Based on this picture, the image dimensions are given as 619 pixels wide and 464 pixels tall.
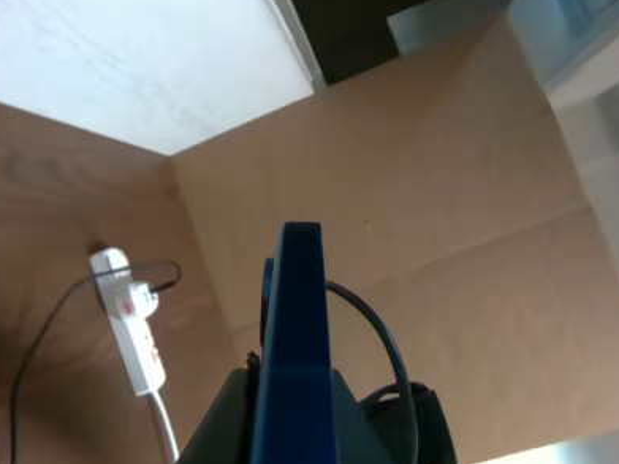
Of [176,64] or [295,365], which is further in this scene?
[176,64]

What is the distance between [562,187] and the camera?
97.9 centimetres

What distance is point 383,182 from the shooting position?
1048 millimetres

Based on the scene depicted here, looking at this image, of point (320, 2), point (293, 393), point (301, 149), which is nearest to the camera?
point (293, 393)

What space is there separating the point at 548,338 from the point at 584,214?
0.242 m

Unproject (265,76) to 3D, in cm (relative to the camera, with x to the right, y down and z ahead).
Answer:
(-7.6, -26.4, 86.4)

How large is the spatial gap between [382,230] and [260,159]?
30.0cm

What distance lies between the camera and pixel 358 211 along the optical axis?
1061 mm

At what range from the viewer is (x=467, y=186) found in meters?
1.014

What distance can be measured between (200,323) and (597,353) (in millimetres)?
749

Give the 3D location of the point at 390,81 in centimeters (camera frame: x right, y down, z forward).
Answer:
(16.3, -30.5, 103.9)

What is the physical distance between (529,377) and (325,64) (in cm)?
74.8

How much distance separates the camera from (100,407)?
620 mm

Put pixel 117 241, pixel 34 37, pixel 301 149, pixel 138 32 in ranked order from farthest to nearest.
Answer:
pixel 301 149 → pixel 117 241 → pixel 138 32 → pixel 34 37

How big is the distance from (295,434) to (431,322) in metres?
1.010

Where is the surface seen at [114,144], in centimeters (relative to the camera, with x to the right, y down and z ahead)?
(-34.9, -15.6, 90.2)

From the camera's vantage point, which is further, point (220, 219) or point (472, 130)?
point (220, 219)

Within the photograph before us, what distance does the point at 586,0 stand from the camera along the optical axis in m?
2.920

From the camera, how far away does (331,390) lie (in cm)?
7.6

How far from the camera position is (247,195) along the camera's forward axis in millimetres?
1113

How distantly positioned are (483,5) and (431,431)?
100.4 centimetres

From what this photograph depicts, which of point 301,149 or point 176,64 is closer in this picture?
point 176,64

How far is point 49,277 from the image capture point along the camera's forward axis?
612 millimetres
